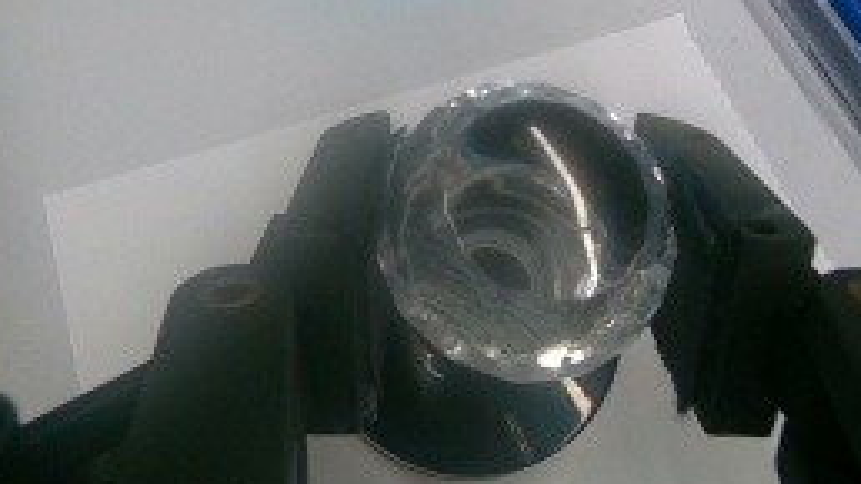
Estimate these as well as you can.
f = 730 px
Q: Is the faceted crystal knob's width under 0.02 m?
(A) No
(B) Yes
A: A
